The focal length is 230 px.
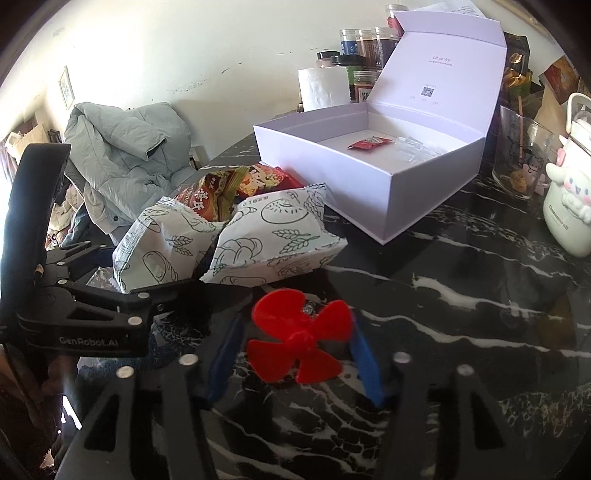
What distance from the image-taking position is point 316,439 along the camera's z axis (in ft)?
0.276

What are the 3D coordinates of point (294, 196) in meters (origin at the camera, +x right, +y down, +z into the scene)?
(0.001, -0.040, 0.152)

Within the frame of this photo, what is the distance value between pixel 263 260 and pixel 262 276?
0.59 inches

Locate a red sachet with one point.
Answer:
(369, 143)

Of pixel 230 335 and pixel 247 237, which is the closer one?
pixel 230 335

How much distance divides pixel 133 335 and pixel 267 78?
73.2 centimetres

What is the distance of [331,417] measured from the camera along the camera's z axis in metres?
0.092

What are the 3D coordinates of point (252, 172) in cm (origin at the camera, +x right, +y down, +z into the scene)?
(-4.3, -8.8, 22.7)

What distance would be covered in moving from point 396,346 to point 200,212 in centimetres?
16.7

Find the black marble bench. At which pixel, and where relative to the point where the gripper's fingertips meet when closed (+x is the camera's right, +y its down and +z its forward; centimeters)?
(462, 280), offset (12.0, -1.9, 0.0)

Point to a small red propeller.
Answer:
(298, 345)

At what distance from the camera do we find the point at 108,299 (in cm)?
8.6

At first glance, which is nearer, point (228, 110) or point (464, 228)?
point (464, 228)

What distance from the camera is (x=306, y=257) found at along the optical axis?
12.5 centimetres

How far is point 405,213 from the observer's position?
15.8 centimetres

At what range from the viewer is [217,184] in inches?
7.11

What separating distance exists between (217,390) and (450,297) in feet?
0.475

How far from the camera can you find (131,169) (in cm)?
58.8

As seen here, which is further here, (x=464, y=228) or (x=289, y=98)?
(x=289, y=98)

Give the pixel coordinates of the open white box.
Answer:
(383, 191)

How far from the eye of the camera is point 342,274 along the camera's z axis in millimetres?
152
